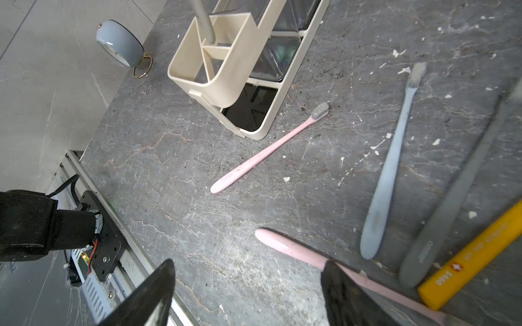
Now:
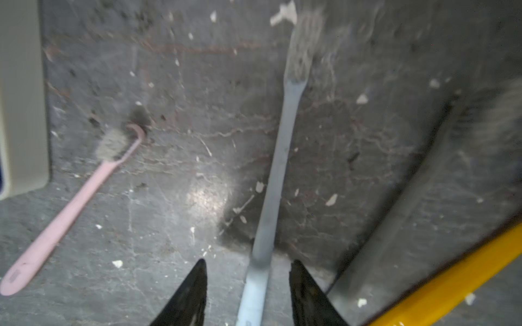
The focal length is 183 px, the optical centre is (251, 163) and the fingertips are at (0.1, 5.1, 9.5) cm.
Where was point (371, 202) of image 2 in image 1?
[464, 143]
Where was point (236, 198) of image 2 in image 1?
[373, 141]
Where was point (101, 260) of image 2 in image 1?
[276, 177]
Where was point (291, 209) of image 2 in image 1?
[409, 147]
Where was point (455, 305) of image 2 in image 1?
out of view
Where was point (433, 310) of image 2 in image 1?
out of view
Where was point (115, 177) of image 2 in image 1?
[304, 131]
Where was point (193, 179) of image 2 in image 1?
[348, 132]
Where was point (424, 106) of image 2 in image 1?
[486, 97]
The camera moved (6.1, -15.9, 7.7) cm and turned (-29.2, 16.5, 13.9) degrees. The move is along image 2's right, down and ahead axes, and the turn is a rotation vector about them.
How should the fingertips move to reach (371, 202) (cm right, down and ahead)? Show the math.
Match in image 1: (464, 143)
Lens distortion: small
Corrected for the turn = (464, 143) rotated by (29.2, -16.5, -13.9) degrees = (383, 5)
Parallax in y = 5 - 202 = -197 px
Pixels from centre = 5 - 163 = -158 px
Depth = (focal length × move down - pixels from centre × move ahead) / parallax = (183 × (-15.9) - (-158) × 7.7) / (-197) = (-2909.7 - (-1216.6)) / (-197) = -1693.1 / (-197) = 8.6 cm
Right of the camera = (x - centre x) × depth / focal length = (371 - 251) × 8.6 / 183 = 5.6 cm
Down from the camera = (y - centre y) × depth / focal length = (202 - 163) × 8.6 / 183 = 1.8 cm
From the fingertips = (right, down, depth) - fingertips = (5.6, 1.8, 8.6) - (0.1, 5.1, 9.5) = (5.5, -3.3, -0.9) cm
If I closed now, would that point be between the fingertips? no
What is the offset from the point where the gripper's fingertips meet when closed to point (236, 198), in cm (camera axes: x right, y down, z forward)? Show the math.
Match in image 1: (373, 141)
Lens distortion: small
Corrected for the turn = (373, 141) rotated by (29.2, -16.5, -13.9) degrees = (306, 14)
Parallax in y = 14 - 198 = -184 px
Pixels from centre = 14 - 163 = -149 px
Depth = (focal length × move down - pixels from centre × move ahead) / parallax = (183 × (-15.9) - (-149) × 7.7) / (-184) = (-2909.7 - (-1147.3)) / (-184) = -1762.4 / (-184) = 9.6 cm
Right of the camera = (x - centre x) × depth / focal length = (236 - 251) × 9.6 / 183 = -0.8 cm
Down from the camera = (y - centre y) × depth / focal length = (198 - 163) × 9.6 / 183 = 1.8 cm
From the fingertips = (right, down, depth) - fingertips = (-0.8, 1.8, 9.6) - (0.1, 5.1, 9.5) = (-0.9, -3.3, 0.1) cm
If I closed now, would that point be between the fingertips? no
